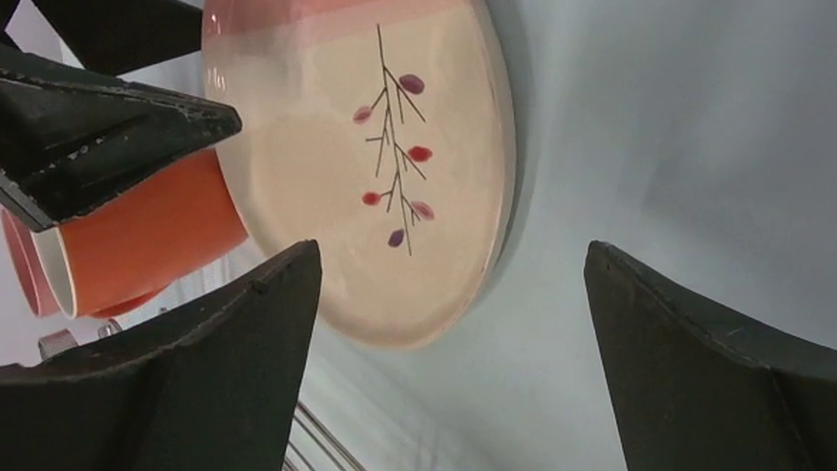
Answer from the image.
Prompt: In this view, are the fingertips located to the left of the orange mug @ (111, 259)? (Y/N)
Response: N

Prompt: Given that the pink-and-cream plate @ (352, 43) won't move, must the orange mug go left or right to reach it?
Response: right

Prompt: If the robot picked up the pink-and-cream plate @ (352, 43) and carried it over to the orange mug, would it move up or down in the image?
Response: down

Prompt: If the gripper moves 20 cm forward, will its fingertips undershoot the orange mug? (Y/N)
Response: N

